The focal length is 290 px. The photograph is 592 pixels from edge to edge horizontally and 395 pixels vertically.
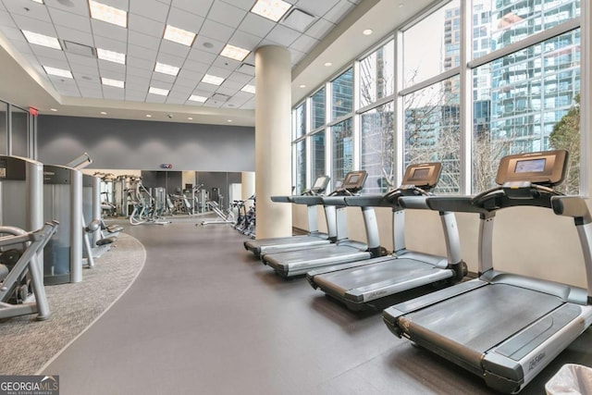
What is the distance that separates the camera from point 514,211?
9.91 feet

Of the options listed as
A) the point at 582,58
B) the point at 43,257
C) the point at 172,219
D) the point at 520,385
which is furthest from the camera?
the point at 172,219

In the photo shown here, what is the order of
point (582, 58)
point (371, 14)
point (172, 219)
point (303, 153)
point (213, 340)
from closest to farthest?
point (213, 340) → point (582, 58) → point (371, 14) → point (303, 153) → point (172, 219)

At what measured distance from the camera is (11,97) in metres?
8.01

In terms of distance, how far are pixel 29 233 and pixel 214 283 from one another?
174 centimetres

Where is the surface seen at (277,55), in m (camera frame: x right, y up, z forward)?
(-0.37, 2.94, 5.92)

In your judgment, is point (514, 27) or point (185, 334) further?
point (514, 27)

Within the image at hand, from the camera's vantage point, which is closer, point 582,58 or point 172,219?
point 582,58

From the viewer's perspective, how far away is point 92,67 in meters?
6.84

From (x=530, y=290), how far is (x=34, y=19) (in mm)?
7939

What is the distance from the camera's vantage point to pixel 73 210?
3.23 metres

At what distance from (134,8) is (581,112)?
6068 mm

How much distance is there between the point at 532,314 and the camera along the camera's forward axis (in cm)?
193

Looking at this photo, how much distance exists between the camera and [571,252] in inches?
102

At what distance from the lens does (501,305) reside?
2.08 meters

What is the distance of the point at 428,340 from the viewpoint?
1.69 metres

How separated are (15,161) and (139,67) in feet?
16.8

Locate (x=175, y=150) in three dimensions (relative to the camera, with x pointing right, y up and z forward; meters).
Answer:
(-4.70, 1.84, 11.15)

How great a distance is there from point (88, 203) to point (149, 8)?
10.9 ft

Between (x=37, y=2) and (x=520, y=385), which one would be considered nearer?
(x=520, y=385)

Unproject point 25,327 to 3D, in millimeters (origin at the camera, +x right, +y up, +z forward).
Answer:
(-2044, -985, 2164)

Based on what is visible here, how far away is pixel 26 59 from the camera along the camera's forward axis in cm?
641

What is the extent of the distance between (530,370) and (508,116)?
2.94m
